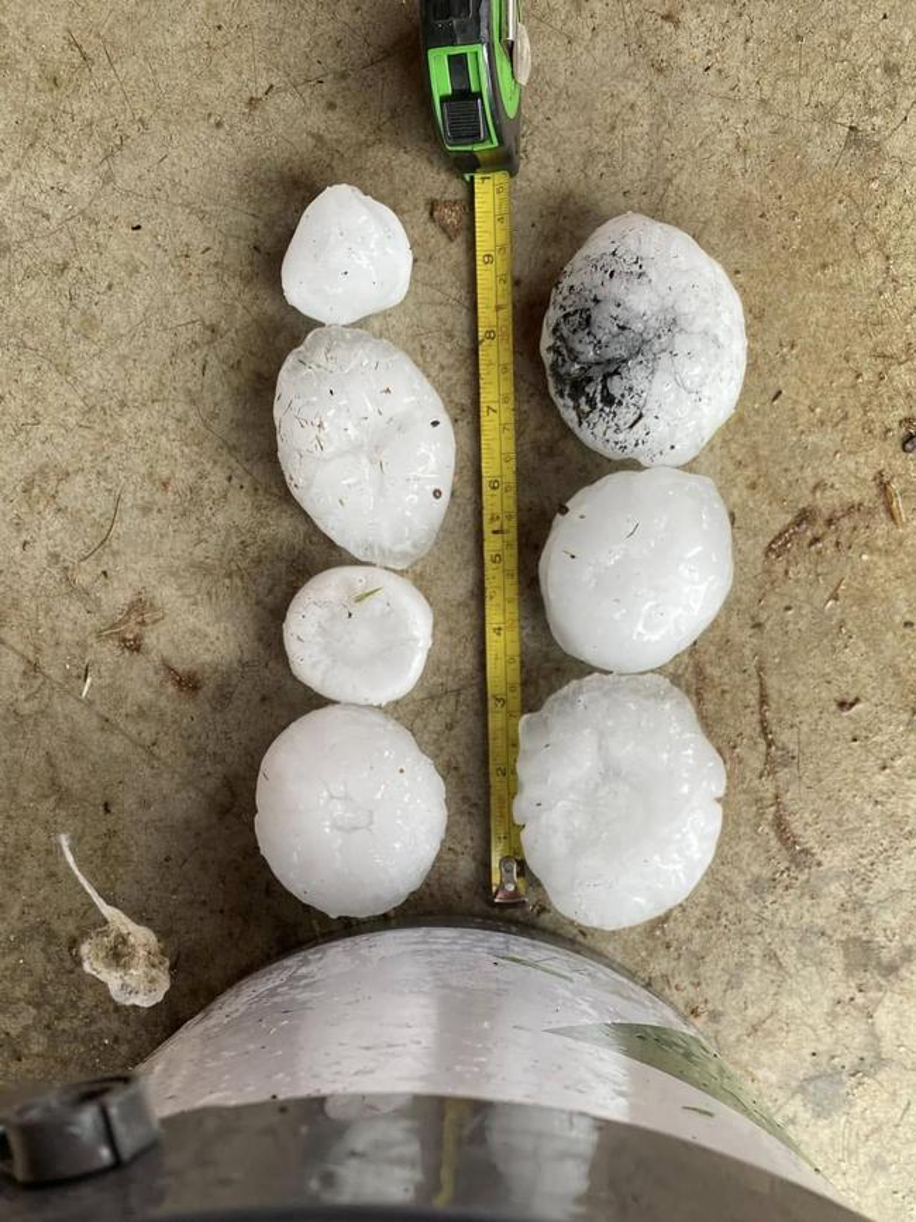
[INFO] the yellow measuring tape blade seen at (496,523) camera depth (meters): 0.53
[INFO] the debris on concrete seen at (121,949) depth from viewpoint (meters): 0.54
[INFO] the hailstone seen at (643,343) camera range (meters): 0.49
[INFO] point (330,295) distance from viewpoint (meters): 0.51
[INFO] the ice chunk seen at (619,797) camera distance (meters): 0.49
[INFO] measured distance the ice chunk seen at (619,797) to the yellow measuring tape blade seen at (496,523) (meters): 0.11
